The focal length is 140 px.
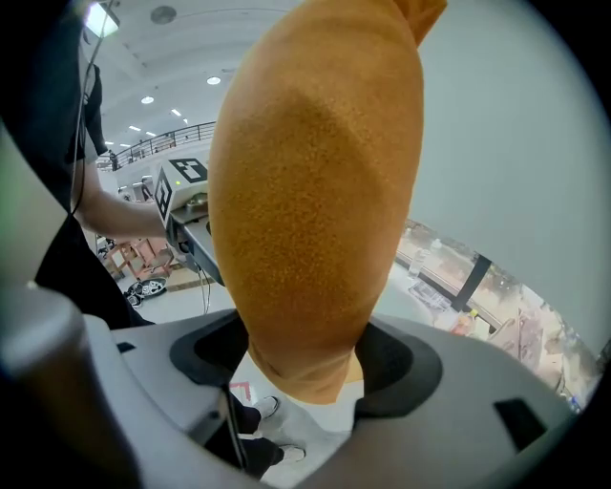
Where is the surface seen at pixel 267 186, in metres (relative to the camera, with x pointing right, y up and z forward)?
(-0.013, 0.020, 0.050)

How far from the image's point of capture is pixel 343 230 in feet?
0.174

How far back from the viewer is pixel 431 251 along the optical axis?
0.927m

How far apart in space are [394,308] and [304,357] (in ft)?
2.433

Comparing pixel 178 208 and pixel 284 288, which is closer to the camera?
pixel 284 288

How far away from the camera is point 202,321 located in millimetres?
70

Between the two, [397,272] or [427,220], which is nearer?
[427,220]

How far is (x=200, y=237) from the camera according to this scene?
134 mm

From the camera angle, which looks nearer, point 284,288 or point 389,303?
point 284,288

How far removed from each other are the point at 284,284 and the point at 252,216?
0.031m

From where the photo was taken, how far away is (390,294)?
681 millimetres

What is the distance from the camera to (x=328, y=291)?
6.1 cm

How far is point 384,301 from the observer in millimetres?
654

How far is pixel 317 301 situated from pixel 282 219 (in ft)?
0.129

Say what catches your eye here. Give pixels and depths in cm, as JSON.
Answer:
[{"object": "cushion", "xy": [315, 190], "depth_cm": 4.9}]

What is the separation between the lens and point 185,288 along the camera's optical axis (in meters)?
1.418

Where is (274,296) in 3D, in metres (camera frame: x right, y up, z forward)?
(-0.014, -0.025, 0.063)

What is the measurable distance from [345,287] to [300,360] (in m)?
0.066
